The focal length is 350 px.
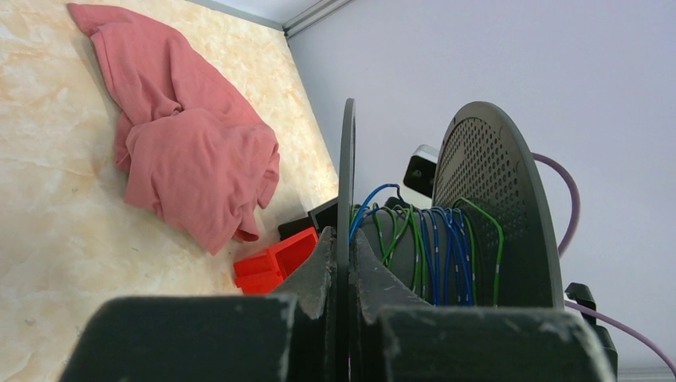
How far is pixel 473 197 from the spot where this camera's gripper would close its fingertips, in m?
0.070

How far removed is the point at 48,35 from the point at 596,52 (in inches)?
33.72

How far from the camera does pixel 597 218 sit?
0.719 m

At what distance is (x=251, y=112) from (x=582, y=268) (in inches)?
30.41

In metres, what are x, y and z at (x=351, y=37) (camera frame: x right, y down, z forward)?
(0.018, -0.370, 0.827)

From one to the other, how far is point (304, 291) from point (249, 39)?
0.704 meters

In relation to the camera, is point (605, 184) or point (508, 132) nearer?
point (508, 132)

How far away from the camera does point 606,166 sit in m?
0.692

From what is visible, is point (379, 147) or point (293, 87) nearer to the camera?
point (293, 87)

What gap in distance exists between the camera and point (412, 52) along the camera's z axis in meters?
0.783

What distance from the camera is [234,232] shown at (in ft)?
1.588

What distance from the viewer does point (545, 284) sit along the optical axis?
0.116m

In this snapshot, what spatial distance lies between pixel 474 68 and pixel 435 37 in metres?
0.110

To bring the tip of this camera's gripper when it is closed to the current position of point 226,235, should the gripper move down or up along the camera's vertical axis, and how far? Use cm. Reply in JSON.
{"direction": "down", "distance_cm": 3.6}

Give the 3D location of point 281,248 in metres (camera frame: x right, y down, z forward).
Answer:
(-0.084, 0.077, 0.461)

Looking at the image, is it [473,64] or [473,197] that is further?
[473,64]

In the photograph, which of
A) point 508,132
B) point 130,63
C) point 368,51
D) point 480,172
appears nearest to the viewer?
point 508,132

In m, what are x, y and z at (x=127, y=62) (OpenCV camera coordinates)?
(-0.252, -0.150, 0.397)

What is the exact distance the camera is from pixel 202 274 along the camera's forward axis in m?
0.436

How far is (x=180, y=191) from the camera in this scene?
0.388 metres

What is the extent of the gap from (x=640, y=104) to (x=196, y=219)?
801 millimetres

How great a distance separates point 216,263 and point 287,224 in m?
0.148

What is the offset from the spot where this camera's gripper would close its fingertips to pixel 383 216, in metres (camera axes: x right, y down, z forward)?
(0.021, -0.005, 0.036)

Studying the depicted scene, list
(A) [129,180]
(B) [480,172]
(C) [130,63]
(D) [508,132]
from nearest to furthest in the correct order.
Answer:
(D) [508,132], (B) [480,172], (A) [129,180], (C) [130,63]

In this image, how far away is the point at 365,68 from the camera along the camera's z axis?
832 mm

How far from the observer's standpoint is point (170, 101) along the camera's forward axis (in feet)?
1.371

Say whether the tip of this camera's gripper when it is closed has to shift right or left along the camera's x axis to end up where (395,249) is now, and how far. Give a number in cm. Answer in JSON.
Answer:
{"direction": "right", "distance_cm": 2.6}
